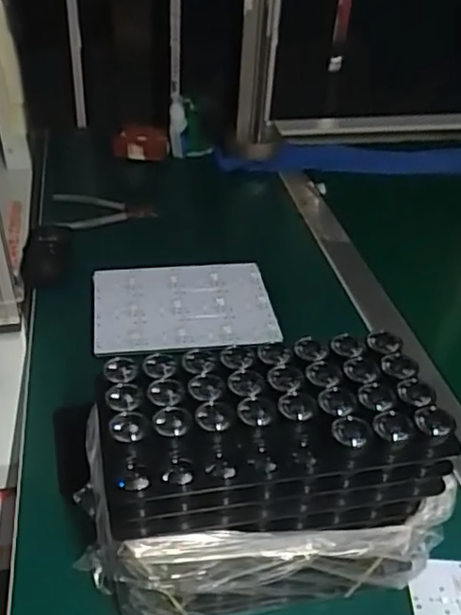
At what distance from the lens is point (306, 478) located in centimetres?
33.4

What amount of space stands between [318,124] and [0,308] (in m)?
0.719

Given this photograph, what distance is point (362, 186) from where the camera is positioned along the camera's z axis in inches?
41.58

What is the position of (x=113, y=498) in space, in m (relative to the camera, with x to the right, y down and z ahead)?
(-0.060, 0.098, 0.315)

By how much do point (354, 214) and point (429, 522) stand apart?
34.36 inches

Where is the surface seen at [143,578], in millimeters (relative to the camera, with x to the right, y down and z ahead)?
(-49, 154, 345)

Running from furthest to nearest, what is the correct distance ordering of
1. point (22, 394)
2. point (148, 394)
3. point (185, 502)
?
point (22, 394) → point (148, 394) → point (185, 502)

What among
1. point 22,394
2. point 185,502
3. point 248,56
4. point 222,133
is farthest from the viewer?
point 222,133

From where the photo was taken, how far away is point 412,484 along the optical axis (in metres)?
0.357

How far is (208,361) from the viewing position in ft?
1.251

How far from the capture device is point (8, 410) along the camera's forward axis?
0.677m

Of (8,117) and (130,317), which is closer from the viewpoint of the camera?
(130,317)

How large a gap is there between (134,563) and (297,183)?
2.513ft

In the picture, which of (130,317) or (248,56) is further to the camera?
(248,56)

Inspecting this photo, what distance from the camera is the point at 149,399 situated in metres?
0.353

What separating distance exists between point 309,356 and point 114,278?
1.148 ft

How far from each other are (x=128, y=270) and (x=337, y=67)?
0.822m

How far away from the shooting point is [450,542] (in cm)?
44.9

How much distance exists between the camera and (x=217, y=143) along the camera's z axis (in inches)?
39.87

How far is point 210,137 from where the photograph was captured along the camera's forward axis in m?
1.010

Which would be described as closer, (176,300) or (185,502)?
(185,502)

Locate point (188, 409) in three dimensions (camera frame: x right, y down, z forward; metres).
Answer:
(-0.024, 0.057, 0.348)

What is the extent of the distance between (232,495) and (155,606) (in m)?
0.108
